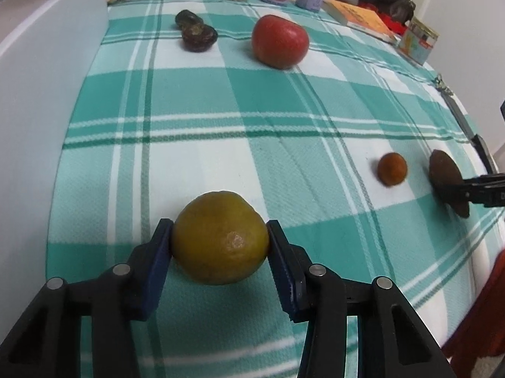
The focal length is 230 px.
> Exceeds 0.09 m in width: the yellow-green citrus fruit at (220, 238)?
No.
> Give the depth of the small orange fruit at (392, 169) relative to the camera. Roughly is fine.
0.16 m.
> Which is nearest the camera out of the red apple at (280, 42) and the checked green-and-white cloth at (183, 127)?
The checked green-and-white cloth.
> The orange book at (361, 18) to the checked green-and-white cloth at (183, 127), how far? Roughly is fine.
0.61 m.
